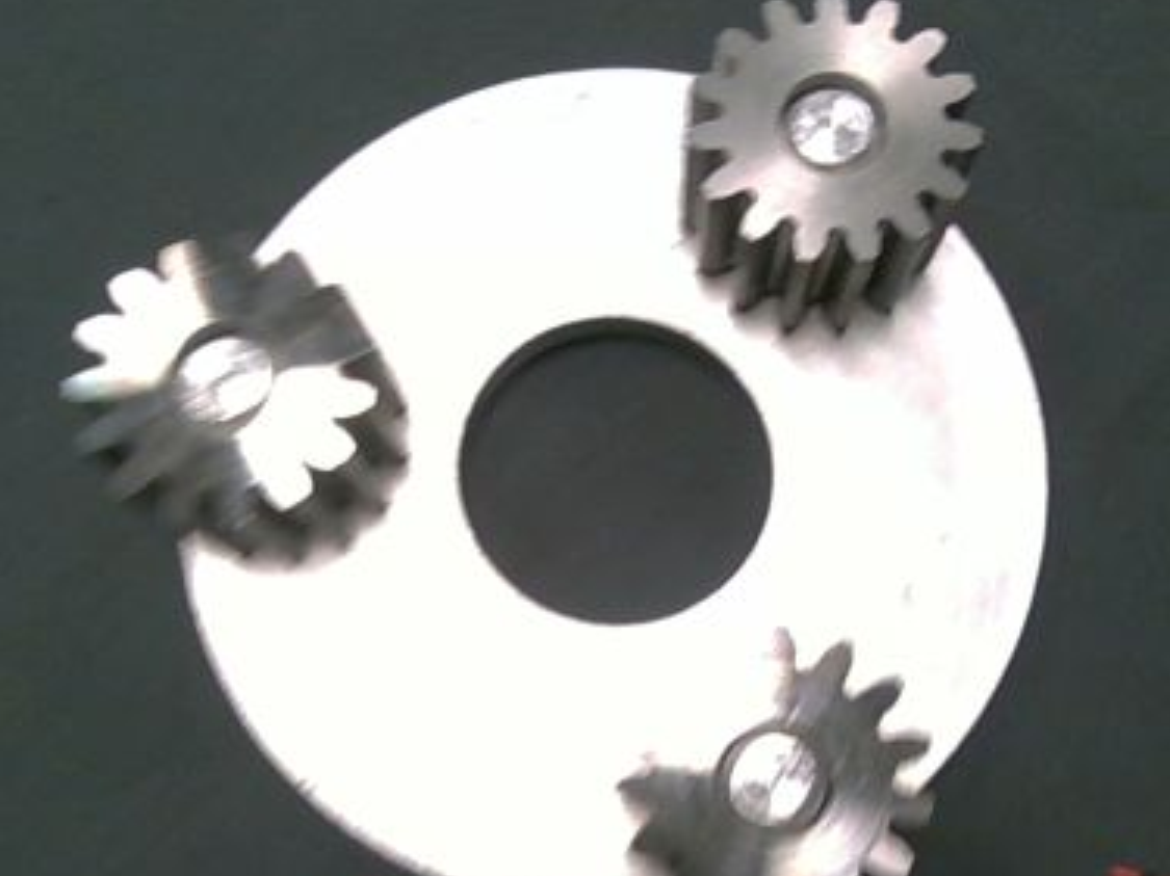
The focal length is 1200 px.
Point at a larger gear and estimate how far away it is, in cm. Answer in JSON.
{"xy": [828, 141], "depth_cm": 17.5}
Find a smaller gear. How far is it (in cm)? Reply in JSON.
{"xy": [241, 391], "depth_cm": 17.0}
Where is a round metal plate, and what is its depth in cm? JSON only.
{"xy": [463, 721], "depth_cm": 19.0}
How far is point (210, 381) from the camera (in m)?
0.170
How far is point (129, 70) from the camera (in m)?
0.211
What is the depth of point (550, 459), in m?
0.201
